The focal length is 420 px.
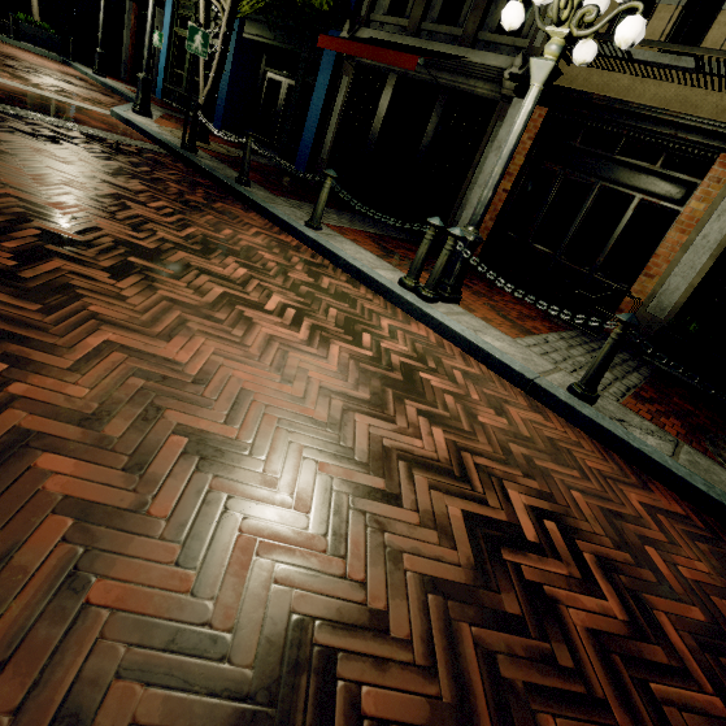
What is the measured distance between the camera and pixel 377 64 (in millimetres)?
10190

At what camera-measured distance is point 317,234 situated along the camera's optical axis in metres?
5.86

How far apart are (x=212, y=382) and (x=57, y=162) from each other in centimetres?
452

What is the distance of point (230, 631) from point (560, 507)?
199 cm

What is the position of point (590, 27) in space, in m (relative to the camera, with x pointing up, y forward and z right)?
(3.15, 3.86, 2.15)

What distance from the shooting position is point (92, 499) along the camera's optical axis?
60.3 inches

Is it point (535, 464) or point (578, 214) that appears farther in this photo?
point (578, 214)

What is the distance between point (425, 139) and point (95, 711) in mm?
10644

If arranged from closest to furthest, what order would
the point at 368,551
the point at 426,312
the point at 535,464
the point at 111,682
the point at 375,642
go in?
1. the point at 111,682
2. the point at 375,642
3. the point at 368,551
4. the point at 535,464
5. the point at 426,312

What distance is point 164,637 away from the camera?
1239 millimetres

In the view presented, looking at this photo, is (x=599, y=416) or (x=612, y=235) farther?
(x=612, y=235)

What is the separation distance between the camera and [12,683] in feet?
3.44

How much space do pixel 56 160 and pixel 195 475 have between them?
526 centimetres

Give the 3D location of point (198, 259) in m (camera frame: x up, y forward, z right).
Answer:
(0.96, 3.91, -1.53)

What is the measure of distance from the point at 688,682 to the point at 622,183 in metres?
7.74

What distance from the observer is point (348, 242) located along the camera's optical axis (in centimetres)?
621

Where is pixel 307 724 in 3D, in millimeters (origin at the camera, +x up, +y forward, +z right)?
(-1014, 1169, -155)

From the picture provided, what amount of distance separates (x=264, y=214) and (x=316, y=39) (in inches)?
328

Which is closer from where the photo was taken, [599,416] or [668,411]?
[599,416]

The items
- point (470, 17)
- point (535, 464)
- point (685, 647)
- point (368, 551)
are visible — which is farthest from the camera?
point (470, 17)

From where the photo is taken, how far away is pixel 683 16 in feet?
21.7

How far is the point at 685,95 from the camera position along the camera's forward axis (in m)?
6.56

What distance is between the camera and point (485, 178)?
8451 millimetres
